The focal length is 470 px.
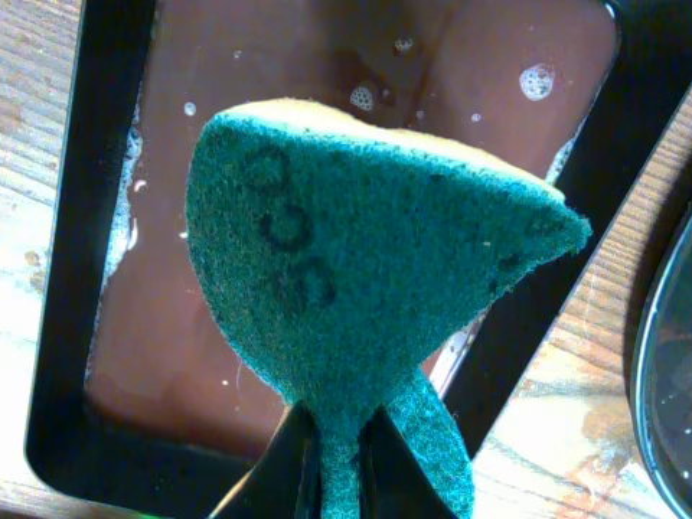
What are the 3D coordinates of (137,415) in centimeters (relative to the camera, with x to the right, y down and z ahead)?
(-10.6, 7.9, 23.4)

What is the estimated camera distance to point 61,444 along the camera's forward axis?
212 millimetres

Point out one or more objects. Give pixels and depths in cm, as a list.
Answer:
- green-faced sponge [364,260]: 7.6 cm
- small brown tray [68,289]: 18.2 cm

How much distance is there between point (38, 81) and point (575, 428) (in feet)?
1.009

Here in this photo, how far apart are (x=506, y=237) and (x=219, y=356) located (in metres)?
0.180

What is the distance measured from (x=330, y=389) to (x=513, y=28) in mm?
162

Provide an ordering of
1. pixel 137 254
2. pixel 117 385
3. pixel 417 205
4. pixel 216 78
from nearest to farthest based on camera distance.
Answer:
pixel 417 205
pixel 216 78
pixel 137 254
pixel 117 385

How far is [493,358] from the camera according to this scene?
0.702ft

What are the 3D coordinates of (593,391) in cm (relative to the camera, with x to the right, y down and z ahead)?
(13.2, 7.1, 25.2)

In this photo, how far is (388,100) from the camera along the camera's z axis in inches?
7.35

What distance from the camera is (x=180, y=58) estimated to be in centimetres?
17.6

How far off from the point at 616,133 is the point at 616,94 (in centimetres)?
1.7

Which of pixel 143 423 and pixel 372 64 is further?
pixel 143 423

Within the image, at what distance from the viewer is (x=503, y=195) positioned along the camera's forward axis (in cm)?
7.4

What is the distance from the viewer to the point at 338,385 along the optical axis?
83mm

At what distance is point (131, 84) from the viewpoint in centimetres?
17.5

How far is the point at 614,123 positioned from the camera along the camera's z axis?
0.182m

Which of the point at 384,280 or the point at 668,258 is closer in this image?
the point at 384,280
